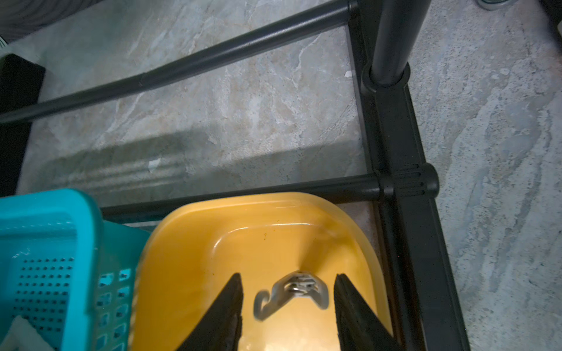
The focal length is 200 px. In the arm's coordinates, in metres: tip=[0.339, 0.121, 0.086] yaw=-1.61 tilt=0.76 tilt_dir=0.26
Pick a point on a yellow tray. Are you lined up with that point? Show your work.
Yellow tray: pixel (268, 235)
Spot straight below the gripper: (311, 261)
Error right in the picture ≈ -0.040 m
Error up in the picture ≈ 0.019 m
Picture right, in the arm's axes = (cos(yaw), sin(yaw)) = (cos(-1.61), sin(-1.61)) = (-0.039, -0.999)
Picture up, in the arm's axes = (-sin(yaw), cos(yaw)) = (0.999, -0.039)
Move = error right × picture right + error up × picture up = -0.040 × (-0.039, -0.999) + 0.019 × (0.999, -0.039) = (0.021, 0.039) m
Target = tip + move = (0.339, 0.121) + (0.021, 0.039) = (0.360, 0.160) m
Length of the move = √(0.021² + 0.039²) = 0.044 m
Lined up (within 0.02 m)? 0.044 ≥ 0.02, so no
